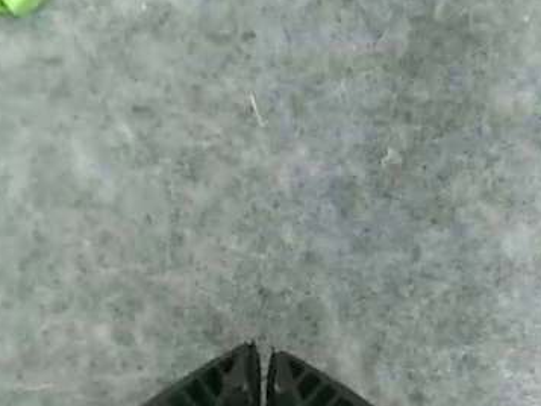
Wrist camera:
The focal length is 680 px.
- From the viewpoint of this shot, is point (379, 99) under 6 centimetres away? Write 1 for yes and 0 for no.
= 0
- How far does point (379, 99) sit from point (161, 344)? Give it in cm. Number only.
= 6.4
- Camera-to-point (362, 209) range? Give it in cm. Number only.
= 13.5
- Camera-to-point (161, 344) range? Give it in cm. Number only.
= 12.6
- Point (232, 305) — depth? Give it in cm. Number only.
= 12.9
